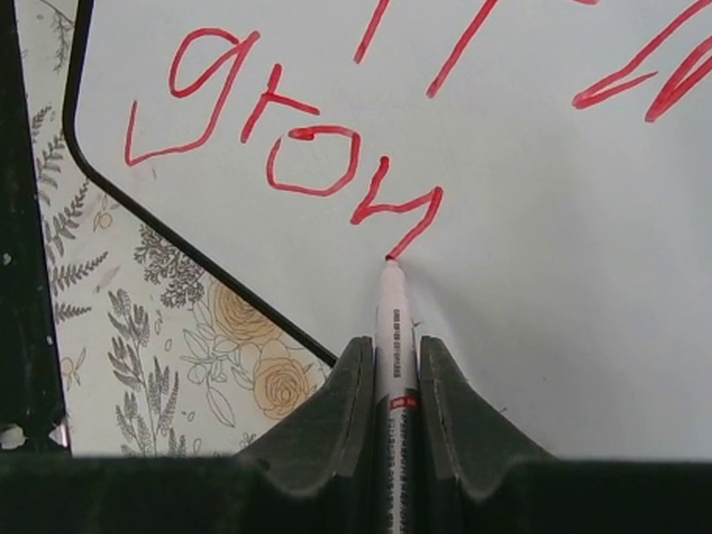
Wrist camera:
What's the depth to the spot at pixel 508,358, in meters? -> Estimated at 0.194 m.
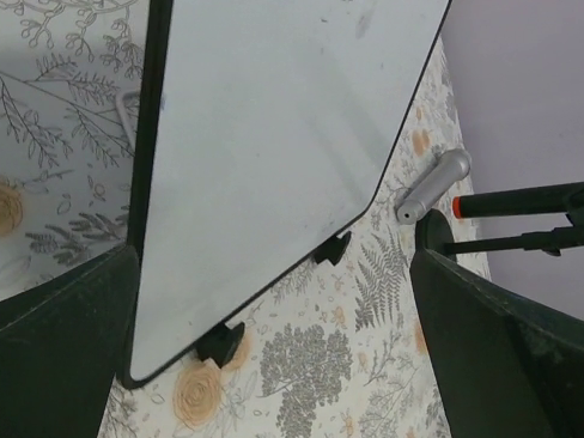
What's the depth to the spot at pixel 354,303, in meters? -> Estimated at 0.463 m.
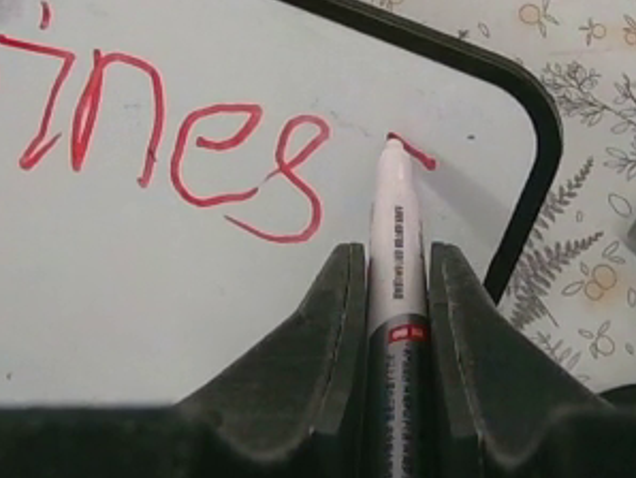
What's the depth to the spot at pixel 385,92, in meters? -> Estimated at 0.196 m.
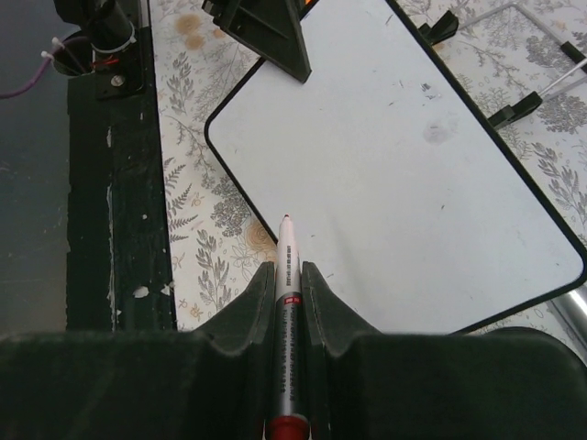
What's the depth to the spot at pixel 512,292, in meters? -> Estimated at 0.267 m.
